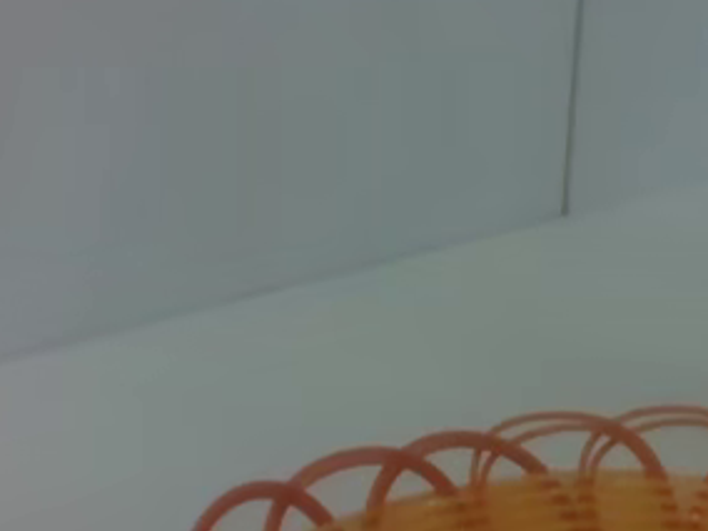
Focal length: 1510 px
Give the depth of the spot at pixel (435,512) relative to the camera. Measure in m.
0.324
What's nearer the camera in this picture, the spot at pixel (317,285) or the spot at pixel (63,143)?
spot at pixel (63,143)
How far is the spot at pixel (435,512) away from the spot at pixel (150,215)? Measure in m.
0.239
